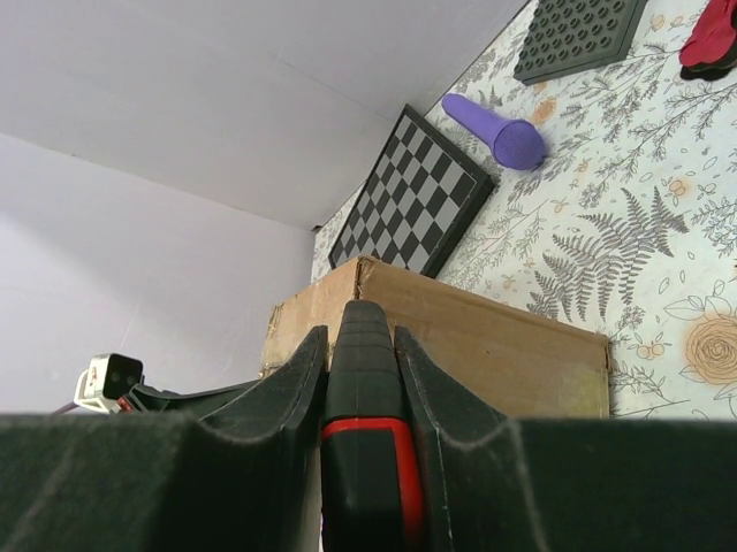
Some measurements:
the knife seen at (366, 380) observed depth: 4 inches
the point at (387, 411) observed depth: 3 inches
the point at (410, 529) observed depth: 3 inches
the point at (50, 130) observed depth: 33 inches
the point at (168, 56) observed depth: 27 inches
